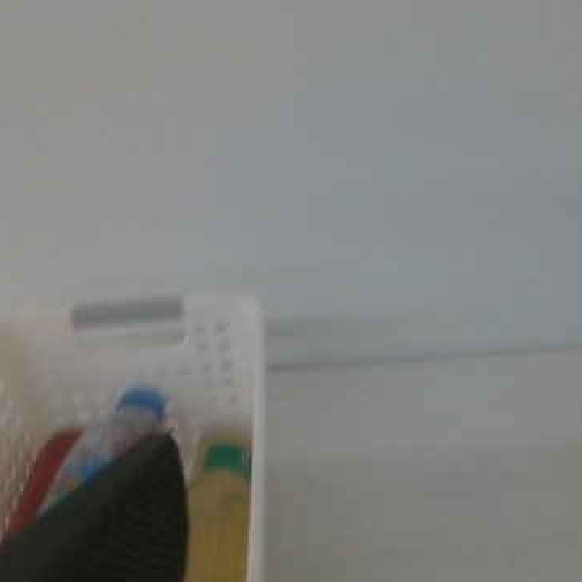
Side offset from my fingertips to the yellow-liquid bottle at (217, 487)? 116 millimetres left.
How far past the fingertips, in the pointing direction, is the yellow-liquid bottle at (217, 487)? 307 millimetres.
